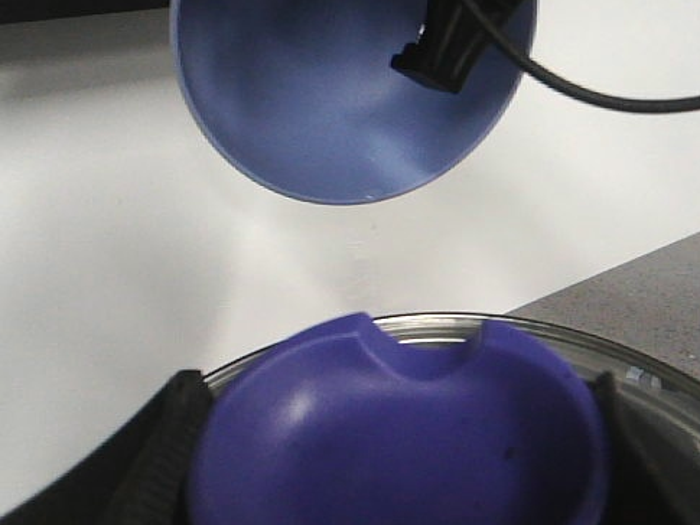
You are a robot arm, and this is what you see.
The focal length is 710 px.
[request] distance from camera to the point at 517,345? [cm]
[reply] About 10.4 cm.
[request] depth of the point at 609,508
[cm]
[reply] About 8.9 cm.
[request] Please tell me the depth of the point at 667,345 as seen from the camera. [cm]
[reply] About 58.8 cm.
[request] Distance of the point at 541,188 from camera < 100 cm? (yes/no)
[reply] Yes.
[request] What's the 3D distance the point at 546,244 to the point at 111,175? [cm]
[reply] About 39.2 cm.
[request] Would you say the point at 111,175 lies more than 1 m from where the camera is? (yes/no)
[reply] No.
